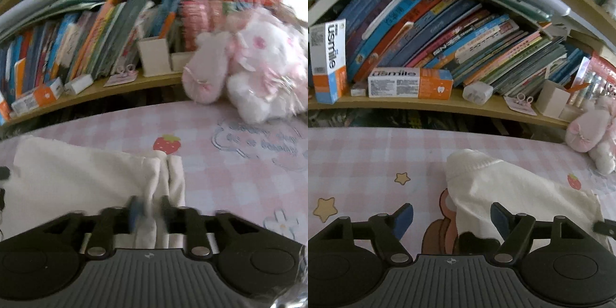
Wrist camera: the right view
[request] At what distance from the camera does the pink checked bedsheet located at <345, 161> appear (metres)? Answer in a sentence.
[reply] Measured from the camera, the pink checked bedsheet located at <345, 161> is 0.212 m away.
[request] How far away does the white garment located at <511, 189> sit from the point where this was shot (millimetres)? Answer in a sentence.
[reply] The distance from the camera to the white garment located at <511, 189> is 194 mm.
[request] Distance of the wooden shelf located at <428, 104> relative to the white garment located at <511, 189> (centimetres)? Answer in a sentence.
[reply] The direct distance between the white garment located at <511, 189> and the wooden shelf located at <428, 104> works out to 19.2 cm.
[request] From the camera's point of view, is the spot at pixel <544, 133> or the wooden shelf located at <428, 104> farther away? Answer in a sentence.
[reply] Looking at the wooden shelf located at <428, 104> and the spot at pixel <544, 133>, the one further back is the spot at pixel <544, 133>.
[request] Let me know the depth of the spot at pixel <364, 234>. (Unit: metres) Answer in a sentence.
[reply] Seen from the camera, the spot at pixel <364, 234> lies at a depth of 0.078 m.
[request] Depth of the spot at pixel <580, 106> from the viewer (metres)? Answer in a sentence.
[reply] The spot at pixel <580, 106> sits 0.356 m from the camera.
